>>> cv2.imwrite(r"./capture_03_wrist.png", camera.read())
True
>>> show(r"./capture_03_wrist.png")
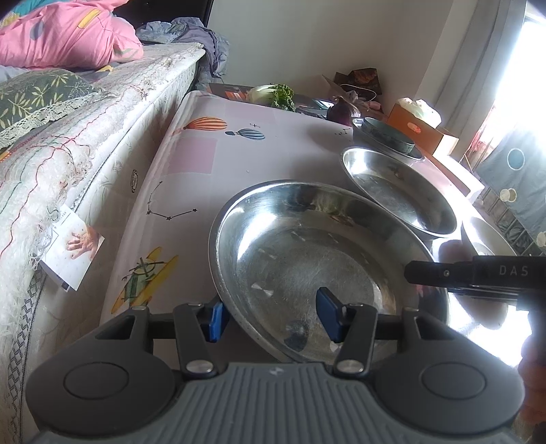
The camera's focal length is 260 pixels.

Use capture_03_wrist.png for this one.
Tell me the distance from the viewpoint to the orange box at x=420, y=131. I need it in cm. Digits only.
97.1
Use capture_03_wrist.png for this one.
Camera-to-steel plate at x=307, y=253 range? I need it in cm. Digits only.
19.9
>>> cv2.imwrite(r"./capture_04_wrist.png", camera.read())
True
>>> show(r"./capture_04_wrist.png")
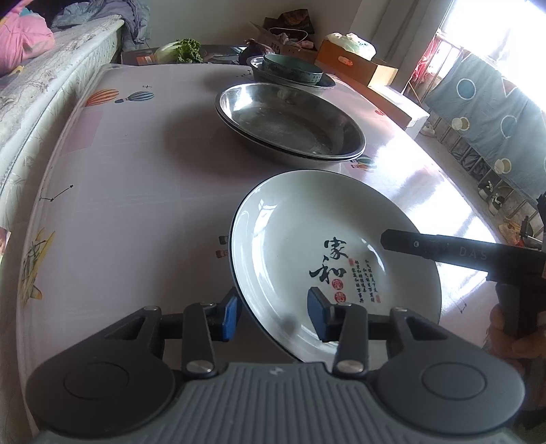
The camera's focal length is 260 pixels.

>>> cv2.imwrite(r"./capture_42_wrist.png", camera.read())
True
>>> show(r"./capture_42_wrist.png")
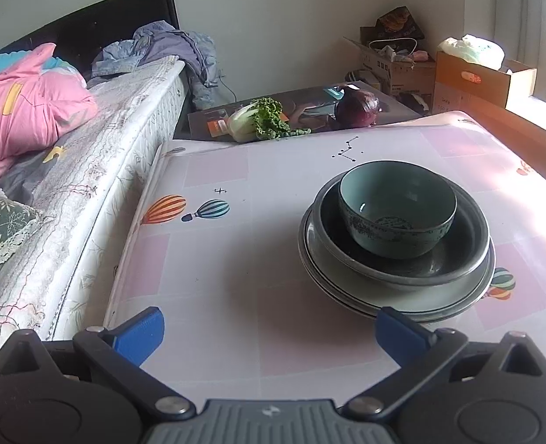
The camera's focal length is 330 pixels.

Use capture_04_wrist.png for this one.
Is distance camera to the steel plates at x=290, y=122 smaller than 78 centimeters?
yes
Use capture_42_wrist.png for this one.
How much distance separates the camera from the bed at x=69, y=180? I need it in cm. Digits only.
43.6
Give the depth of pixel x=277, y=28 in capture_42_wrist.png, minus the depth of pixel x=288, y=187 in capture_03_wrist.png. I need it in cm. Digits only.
139.3
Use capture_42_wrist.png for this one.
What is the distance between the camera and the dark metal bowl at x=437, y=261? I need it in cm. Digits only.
26.6
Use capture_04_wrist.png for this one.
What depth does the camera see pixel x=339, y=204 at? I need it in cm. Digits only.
22.0
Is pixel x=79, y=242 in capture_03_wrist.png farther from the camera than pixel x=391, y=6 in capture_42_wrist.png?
no
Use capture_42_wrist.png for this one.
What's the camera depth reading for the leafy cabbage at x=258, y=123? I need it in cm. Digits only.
61.4
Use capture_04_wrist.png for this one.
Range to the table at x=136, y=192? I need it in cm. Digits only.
20.5
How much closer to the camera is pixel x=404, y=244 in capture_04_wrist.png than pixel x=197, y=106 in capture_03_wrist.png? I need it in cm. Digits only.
25.0
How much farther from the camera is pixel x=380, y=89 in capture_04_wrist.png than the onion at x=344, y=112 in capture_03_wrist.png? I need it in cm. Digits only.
34.9
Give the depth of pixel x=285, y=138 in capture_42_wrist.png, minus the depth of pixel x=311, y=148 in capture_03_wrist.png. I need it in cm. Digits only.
22.2
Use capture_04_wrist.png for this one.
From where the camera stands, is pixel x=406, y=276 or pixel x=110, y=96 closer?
pixel x=406, y=276
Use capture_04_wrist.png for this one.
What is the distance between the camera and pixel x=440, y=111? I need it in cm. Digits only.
191.1
